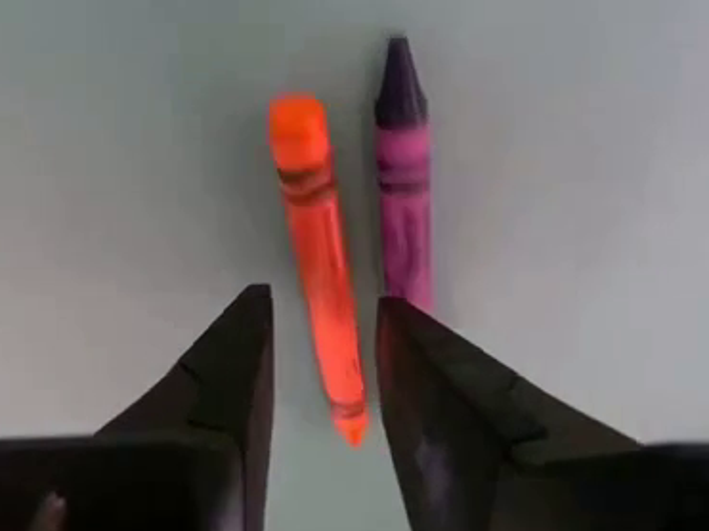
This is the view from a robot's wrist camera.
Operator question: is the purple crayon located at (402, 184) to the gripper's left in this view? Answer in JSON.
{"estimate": false}
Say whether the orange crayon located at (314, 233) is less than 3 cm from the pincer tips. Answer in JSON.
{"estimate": true}
